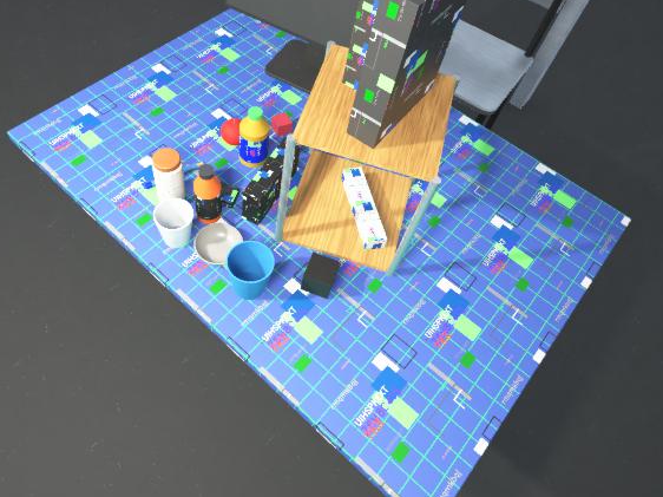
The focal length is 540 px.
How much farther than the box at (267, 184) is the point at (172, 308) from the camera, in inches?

About 29.6 in further away.

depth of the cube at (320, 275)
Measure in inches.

Its depth is about 41.3 in.

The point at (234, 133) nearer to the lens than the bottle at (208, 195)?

no

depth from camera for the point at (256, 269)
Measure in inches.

I'd say 42.5 in.

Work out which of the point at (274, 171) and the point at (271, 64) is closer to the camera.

The point at (274, 171) is in front.

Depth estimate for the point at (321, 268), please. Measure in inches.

I'd say 41.6 in.

